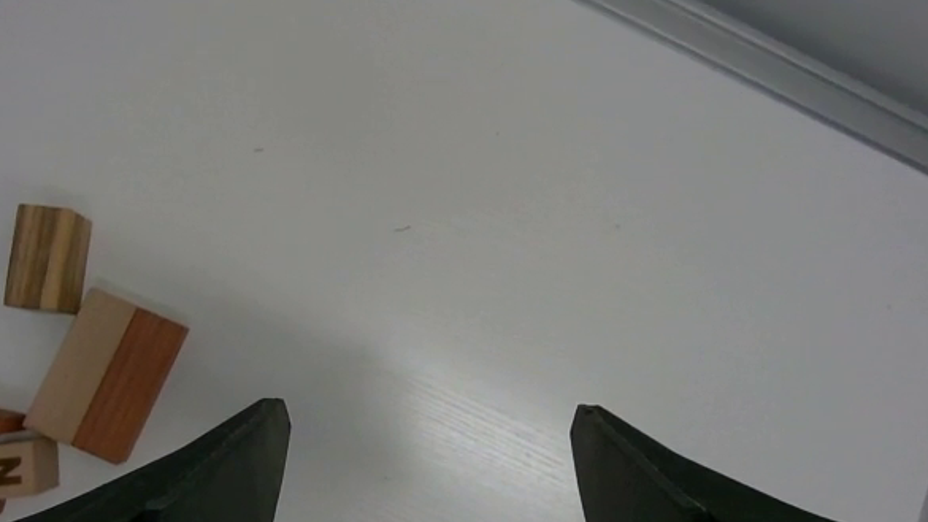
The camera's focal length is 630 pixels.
If you push the striped brown block near column 116, row 356 sideways from its right side, as seen from the camera, does it move away from the gripper or toward the gripper? Answer in JSON.
Answer:
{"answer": "away from the gripper"}
Suppose the left side of the image were blacked out. Would the small cube near column 49, row 234 be hidden? Answer in JSON.
Answer:
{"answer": "yes"}
Someone who gets it right says the small cube near column 49, row 234 is on which side of the gripper in the camera view, right or left? Answer in JSON.
Answer:
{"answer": "left"}
